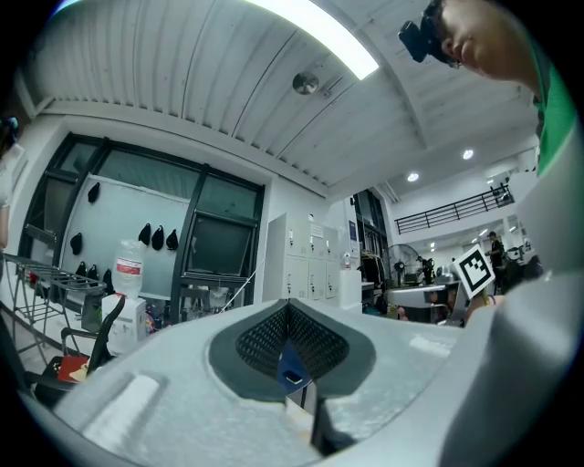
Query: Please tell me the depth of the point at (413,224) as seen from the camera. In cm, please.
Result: 557.2cm.
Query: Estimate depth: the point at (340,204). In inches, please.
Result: 120.6in.
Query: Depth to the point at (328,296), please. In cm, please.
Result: 153.6cm.
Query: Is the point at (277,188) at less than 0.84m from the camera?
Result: No.
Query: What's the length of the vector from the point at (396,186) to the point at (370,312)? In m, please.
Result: 6.254m.
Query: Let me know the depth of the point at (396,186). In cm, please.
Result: 555.5cm.
